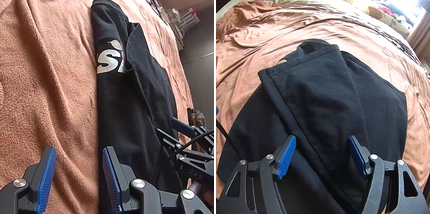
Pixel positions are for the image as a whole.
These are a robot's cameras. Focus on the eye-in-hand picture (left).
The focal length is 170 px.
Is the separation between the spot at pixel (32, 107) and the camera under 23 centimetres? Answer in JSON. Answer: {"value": true}
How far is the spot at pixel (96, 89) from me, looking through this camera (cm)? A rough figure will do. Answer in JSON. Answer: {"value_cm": 20}
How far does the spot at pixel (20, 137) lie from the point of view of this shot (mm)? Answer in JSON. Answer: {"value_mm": 115}
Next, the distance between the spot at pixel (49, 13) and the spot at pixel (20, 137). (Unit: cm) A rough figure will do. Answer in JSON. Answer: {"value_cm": 15}
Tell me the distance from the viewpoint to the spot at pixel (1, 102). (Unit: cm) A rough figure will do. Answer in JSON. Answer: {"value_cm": 11}
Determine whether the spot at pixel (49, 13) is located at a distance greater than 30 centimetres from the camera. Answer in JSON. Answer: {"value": false}
